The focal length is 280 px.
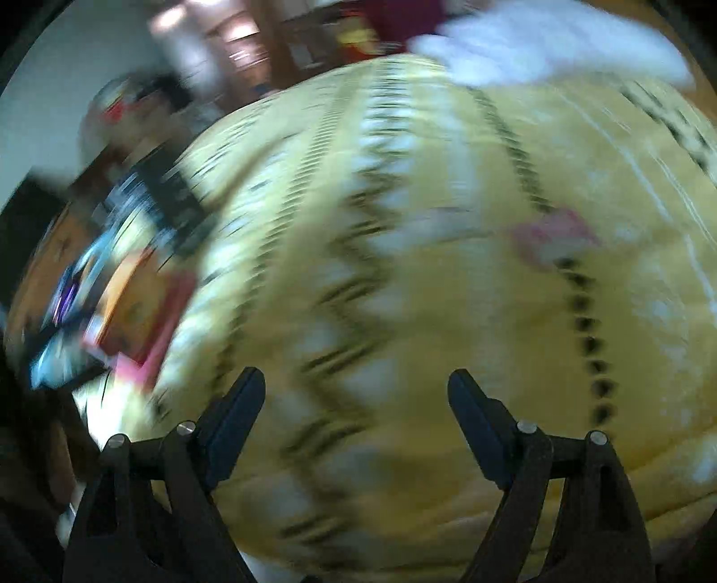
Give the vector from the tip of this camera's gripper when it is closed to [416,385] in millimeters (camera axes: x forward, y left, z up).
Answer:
(52, -40, -24)

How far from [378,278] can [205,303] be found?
0.225 m

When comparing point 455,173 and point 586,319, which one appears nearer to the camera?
point 586,319

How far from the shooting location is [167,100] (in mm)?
1229

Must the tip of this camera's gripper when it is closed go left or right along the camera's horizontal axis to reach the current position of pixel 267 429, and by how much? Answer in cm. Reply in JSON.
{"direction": "left", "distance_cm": 7.4}

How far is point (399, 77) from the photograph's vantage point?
0.620 meters

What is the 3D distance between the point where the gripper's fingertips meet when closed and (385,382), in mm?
68

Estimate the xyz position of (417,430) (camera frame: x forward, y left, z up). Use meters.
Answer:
(0.160, -0.039, -0.085)

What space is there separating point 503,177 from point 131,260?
1.616 feet

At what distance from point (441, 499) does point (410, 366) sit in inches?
3.84

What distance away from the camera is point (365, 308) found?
0.235m

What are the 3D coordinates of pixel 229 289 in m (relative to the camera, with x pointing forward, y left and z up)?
(0.312, 0.157, 0.012)

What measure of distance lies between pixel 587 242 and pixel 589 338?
102 mm

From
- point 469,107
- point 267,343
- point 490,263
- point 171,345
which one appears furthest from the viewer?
point 469,107

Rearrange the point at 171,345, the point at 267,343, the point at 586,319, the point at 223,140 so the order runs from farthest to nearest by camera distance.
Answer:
the point at 223,140, the point at 171,345, the point at 267,343, the point at 586,319

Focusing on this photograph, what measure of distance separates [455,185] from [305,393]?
0.272 meters

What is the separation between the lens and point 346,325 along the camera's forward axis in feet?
0.757

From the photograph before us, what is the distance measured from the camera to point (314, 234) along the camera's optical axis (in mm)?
315

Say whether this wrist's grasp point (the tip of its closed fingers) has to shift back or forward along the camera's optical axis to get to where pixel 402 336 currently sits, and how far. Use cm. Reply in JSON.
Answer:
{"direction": "forward", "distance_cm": 8.0}

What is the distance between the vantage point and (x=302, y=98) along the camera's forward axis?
0.723 meters

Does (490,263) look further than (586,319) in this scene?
Yes

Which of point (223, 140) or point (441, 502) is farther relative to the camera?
point (223, 140)

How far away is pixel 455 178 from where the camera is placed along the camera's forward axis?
0.296 meters

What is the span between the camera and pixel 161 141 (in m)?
1.182

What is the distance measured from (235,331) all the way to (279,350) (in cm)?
6.8

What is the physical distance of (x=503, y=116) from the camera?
1.142 ft

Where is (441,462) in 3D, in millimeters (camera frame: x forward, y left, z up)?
(140, -51, -100)
